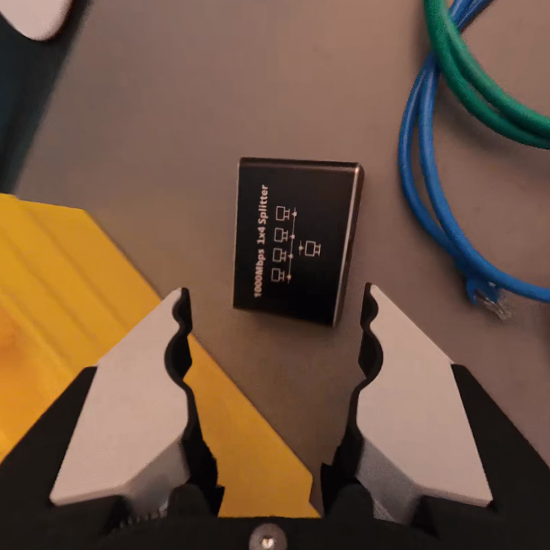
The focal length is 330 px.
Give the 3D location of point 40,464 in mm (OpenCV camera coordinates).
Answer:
(-47, 39, 61)

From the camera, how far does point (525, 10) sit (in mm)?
156

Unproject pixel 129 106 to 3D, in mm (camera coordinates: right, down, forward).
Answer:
(-94, -105, 230)

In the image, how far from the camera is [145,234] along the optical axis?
24.2 cm

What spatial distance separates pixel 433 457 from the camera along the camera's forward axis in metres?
0.06

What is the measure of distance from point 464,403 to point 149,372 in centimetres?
8.0

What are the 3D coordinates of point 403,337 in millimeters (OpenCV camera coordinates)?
(39, 20, 97)

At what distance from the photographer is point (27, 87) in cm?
25.6

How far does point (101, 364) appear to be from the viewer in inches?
3.50

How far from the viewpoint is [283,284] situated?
18.3 centimetres

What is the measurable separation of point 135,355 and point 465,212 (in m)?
0.17

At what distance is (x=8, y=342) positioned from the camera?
313mm

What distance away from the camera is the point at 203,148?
21.7 cm

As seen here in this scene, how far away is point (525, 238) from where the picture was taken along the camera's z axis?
164 mm

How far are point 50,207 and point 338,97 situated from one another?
0.638ft
